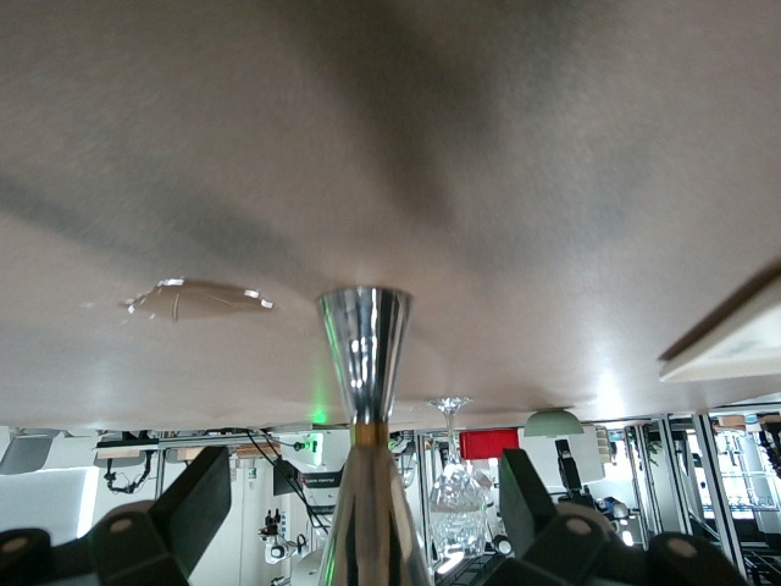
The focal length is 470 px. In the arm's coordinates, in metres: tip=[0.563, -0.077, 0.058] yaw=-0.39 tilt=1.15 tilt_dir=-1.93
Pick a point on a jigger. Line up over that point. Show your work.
Jigger: at (364, 403)
Going straight down, the gripper lands at: (364, 477)
Error right in the picture ≈ 0.000 m
Error up in the picture ≈ -0.006 m, ignoring height (the point only appears above the landing spot because of the viewpoint)
Picture right, in the arm's axes = (cos(yaw), sin(yaw)) = (cos(-0.39), sin(-0.39)) = (0.925, -0.380)
Picture up, in the arm's axes = (-sin(yaw), cos(yaw)) = (0.380, 0.925)
Move = error right * picture right + error up * picture up = 0.000 * (0.925, -0.380) + (-0.006) * (0.380, 0.925) = (-0.002, -0.006) m
Target = tip + move = (0.563, -0.077) + (-0.002, -0.006) = (0.561, -0.083) m
Distance to move = sqrt((-0.002)^2 + (-0.006)^2) = 0.006 m
Lined up before the move (within 0.02 m)? 0.006 < 0.02, so yes
